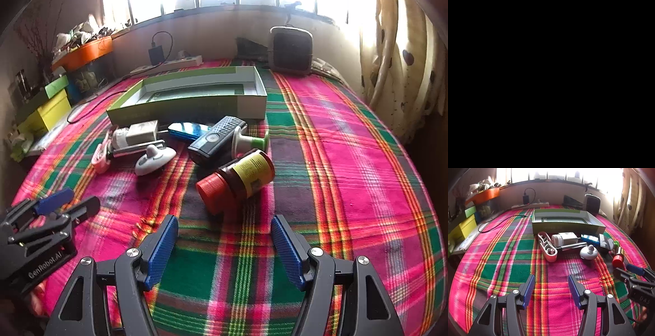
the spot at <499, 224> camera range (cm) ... 26.0
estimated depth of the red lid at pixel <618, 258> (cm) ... 12.4
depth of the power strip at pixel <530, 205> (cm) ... 43.6
